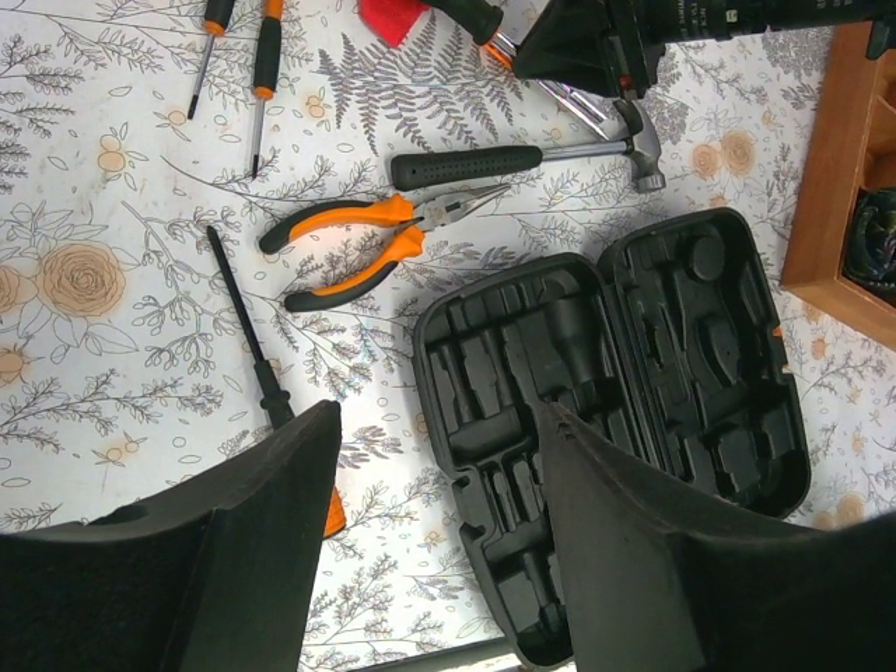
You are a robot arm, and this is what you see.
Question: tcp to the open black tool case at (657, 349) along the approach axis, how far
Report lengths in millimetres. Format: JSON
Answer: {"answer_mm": 167}

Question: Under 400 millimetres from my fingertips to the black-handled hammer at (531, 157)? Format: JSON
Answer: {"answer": true}

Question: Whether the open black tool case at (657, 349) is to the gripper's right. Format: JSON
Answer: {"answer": true}

